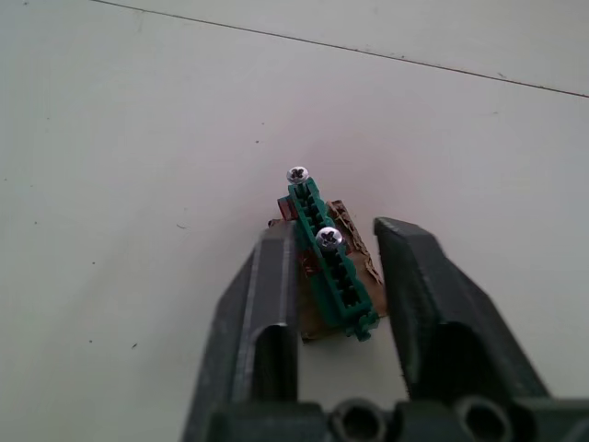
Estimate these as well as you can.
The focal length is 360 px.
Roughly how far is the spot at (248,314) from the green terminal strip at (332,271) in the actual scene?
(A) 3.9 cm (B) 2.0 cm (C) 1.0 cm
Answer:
A
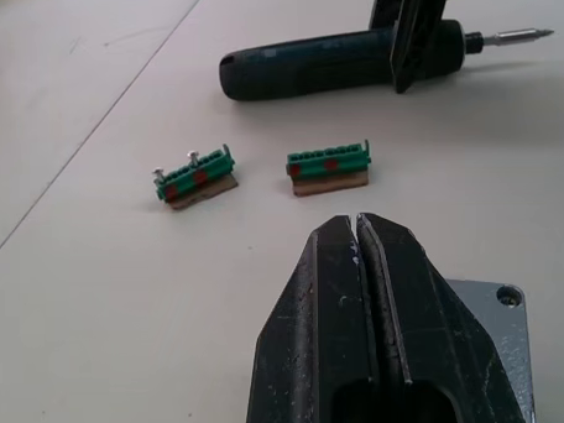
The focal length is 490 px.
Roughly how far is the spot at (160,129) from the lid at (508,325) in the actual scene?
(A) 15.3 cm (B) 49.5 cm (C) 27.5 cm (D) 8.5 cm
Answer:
C
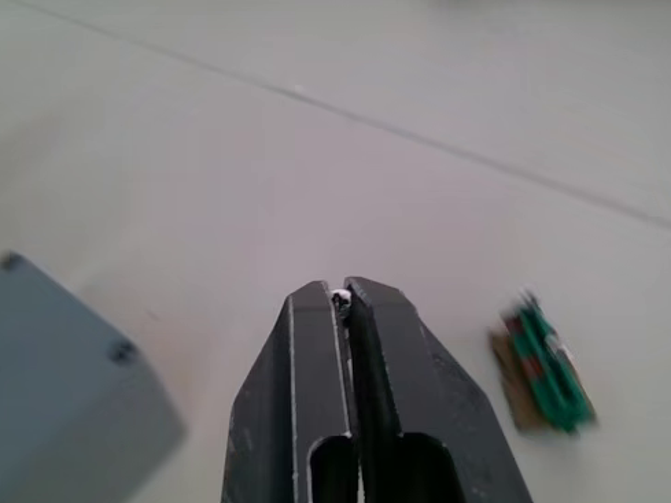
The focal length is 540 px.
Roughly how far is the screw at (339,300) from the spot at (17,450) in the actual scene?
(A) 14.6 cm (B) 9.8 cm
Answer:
B
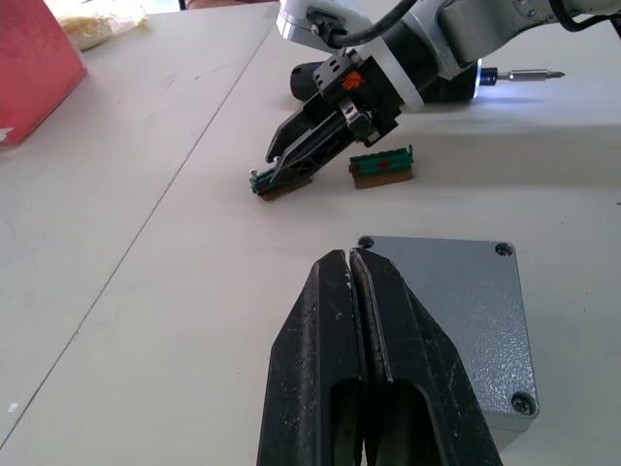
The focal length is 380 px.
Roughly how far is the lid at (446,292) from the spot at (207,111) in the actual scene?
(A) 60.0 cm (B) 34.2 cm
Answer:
B
